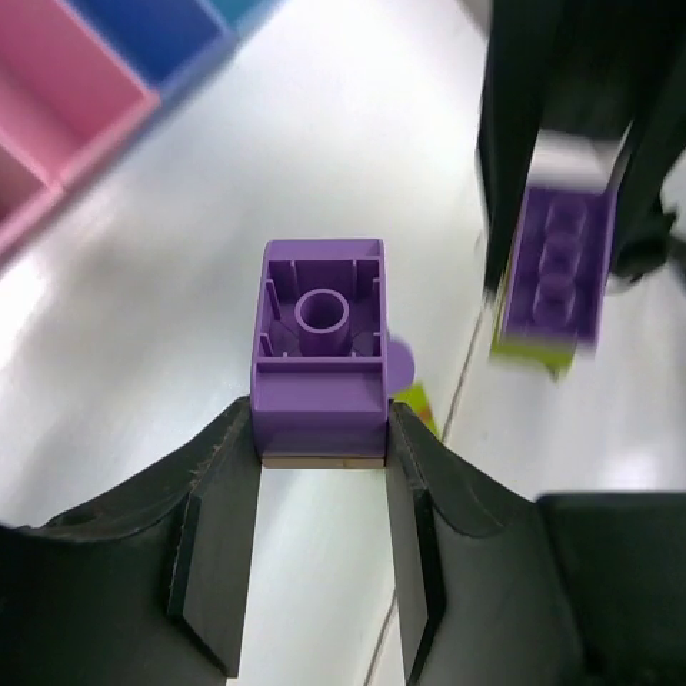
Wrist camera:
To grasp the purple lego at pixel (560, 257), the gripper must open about 3.3 cm.
